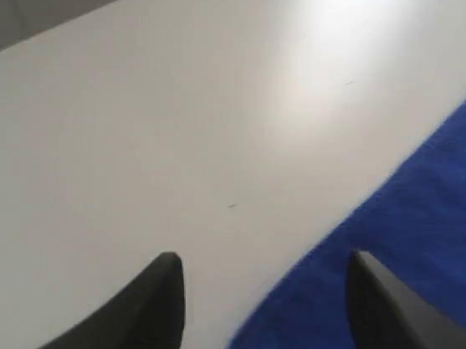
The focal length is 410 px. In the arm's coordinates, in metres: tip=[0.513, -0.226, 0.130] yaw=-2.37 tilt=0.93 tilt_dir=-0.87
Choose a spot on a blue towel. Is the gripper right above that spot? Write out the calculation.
Blue towel: pixel (446, 223)
Where the gripper would land: (242, 348)
Error right in the image ≈ 0.119 m
Error up in the image ≈ 0.070 m
Image right, in the arm's axes = (cos(yaw), sin(yaw)) = (cos(-2.37), sin(-2.37)) = (-0.717, -0.697)
Image up, in the arm's axes = (-sin(yaw), cos(yaw)) = (0.697, -0.717)
Move = error right * image right + error up * image up = 0.119 * (-0.717, -0.697) + 0.070 * (0.697, -0.717) = (-0.037, -0.133) m
Target = tip + move = (0.513, -0.226) + (-0.037, -0.133) = (0.476, -0.359) m
Length of the move = sqrt((-0.037)^2 + (-0.133)^2) = 0.138 m
Lined up (within 0.02 m)? 0.138 >= 0.02, so no
